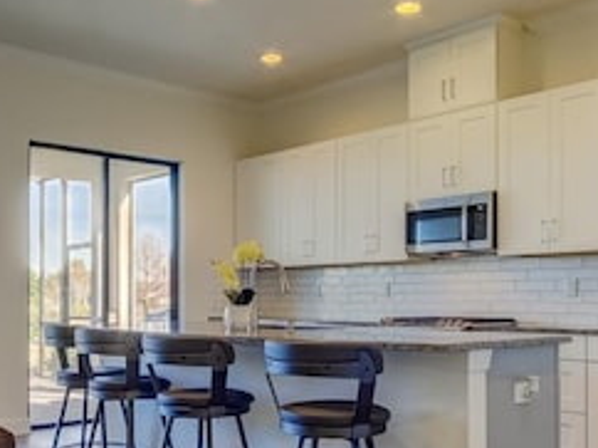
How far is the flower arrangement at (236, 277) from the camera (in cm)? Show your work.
Endpoints: (241, 242), (241, 306)
Real span ≈ 34.6 cm
Apparent span = 306 - 242 = 64 px
Focal length ≈ 740 px
Depth = focal length * real span / apparent span = 740 * 34.6 / 64 = 400.1 cm
